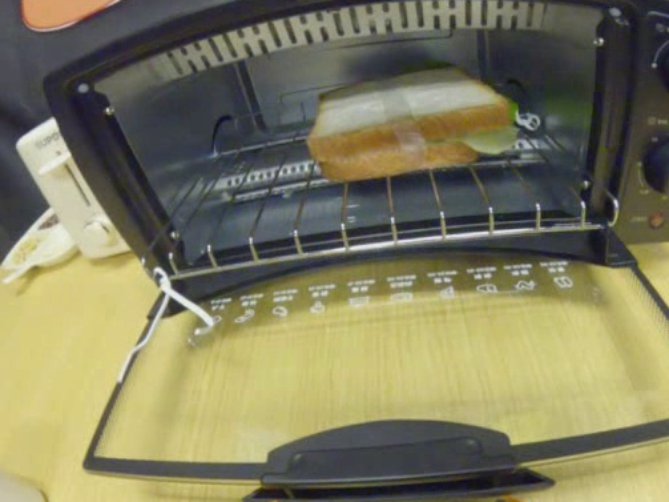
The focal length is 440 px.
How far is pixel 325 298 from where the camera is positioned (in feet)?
0.78

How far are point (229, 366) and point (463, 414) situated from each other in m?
0.12

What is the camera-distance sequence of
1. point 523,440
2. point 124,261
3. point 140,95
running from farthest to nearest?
point 124,261 > point 140,95 > point 523,440

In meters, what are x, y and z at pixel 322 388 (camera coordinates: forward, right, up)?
(0.188, -0.006, -0.070)

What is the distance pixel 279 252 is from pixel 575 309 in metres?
0.16

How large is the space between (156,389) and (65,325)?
0.15 m

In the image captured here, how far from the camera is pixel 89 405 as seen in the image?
8.66 inches

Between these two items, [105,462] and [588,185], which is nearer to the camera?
[105,462]

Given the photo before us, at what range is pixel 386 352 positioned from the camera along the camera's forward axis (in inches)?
7.78

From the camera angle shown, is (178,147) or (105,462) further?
(178,147)

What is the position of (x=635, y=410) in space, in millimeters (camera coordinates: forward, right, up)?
(139, 126, -70)

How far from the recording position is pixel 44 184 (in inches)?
12.00

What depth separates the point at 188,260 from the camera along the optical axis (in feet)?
0.83

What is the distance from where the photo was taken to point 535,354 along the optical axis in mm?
177

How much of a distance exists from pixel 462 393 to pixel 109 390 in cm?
20.2

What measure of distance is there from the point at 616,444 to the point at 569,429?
37 mm

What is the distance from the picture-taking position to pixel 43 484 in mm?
177

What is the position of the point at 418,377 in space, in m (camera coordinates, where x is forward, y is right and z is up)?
(0.182, 0.037, -0.063)

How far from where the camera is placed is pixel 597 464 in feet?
0.41

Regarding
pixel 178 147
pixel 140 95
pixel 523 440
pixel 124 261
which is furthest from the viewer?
pixel 124 261

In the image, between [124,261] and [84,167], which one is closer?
[84,167]

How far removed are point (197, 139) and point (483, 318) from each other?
0.796ft

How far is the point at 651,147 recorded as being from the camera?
0.17m
